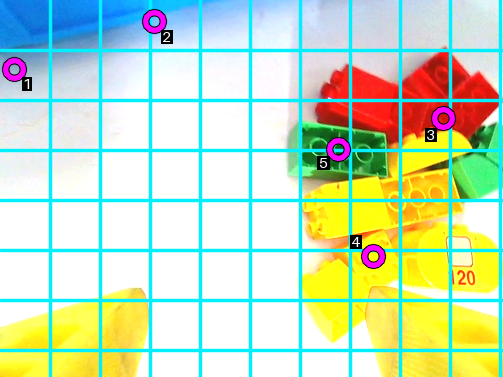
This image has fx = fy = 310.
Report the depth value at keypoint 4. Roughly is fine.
19 centimeters.
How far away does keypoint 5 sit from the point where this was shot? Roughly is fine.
21 centimeters.
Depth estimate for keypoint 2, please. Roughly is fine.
22 centimeters.
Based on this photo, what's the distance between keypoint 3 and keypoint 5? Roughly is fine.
9 centimeters.
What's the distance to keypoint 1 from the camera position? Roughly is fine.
19 centimeters.
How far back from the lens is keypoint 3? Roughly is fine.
23 centimeters.
